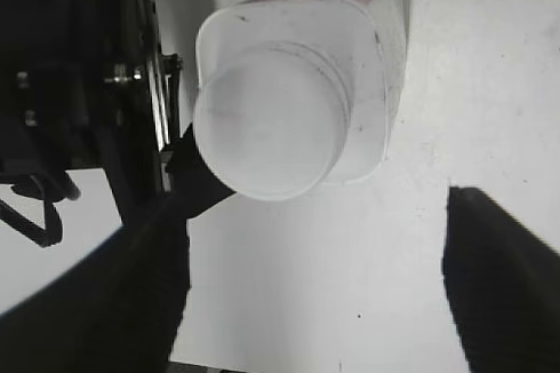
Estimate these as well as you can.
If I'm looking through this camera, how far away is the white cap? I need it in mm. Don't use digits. One hundred thirty-two millimetres
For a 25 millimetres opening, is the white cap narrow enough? No
